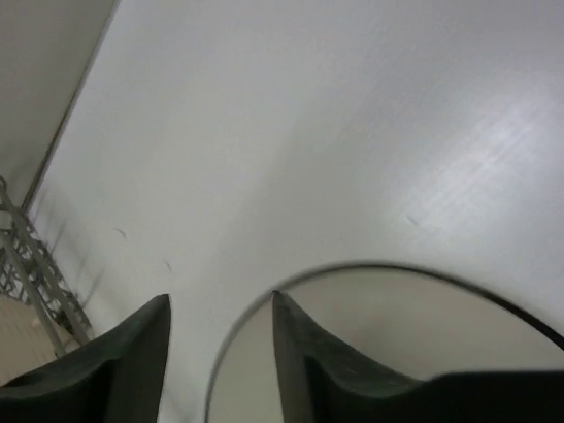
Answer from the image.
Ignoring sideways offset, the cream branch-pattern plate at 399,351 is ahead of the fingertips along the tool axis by 0.006 m.
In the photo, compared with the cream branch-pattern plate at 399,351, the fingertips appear higher.
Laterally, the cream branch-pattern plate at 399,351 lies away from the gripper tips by 0.083 m to the right.
